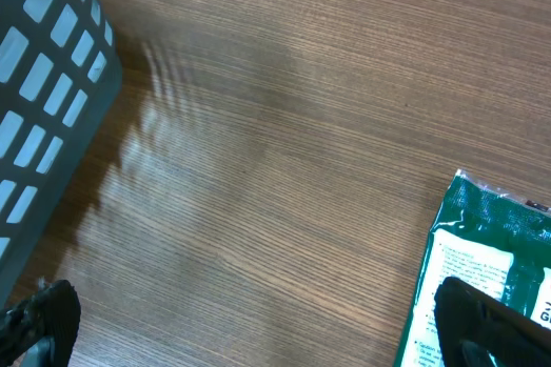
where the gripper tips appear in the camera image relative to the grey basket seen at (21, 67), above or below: Below.
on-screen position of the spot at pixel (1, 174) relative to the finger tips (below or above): Above.
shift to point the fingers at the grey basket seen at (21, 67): Left 0.126 meters, up 0.046 meters.
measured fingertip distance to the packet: 0.223 meters.
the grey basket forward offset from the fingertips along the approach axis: 0.118 meters.
